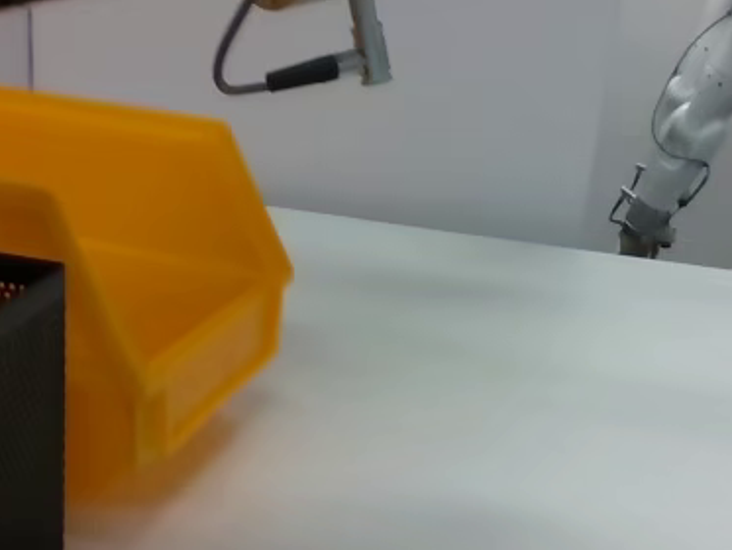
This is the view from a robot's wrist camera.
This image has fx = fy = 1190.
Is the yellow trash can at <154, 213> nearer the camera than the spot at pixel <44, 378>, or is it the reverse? The spot at pixel <44, 378>.
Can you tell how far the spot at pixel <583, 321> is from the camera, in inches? About 26.1 inches from the camera.
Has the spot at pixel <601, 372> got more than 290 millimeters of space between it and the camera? Yes.
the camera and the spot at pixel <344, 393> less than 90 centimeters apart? Yes.
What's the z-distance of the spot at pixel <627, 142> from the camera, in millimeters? 2476 millimeters or so.
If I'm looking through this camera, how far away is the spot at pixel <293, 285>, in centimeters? Around 67.7 centimeters.
